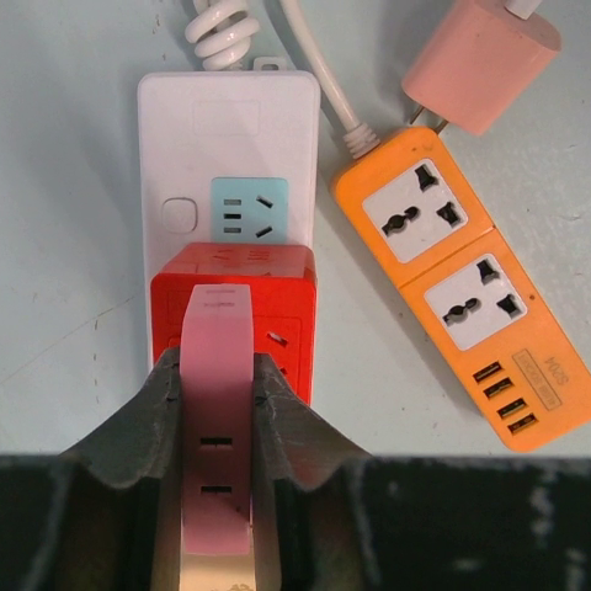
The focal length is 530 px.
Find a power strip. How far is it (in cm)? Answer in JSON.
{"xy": [404, 196], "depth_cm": 22.5}
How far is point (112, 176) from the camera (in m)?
0.270
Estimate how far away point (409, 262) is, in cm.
23.3
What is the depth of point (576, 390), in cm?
23.8
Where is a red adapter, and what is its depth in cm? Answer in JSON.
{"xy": [273, 267], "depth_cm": 19.4}
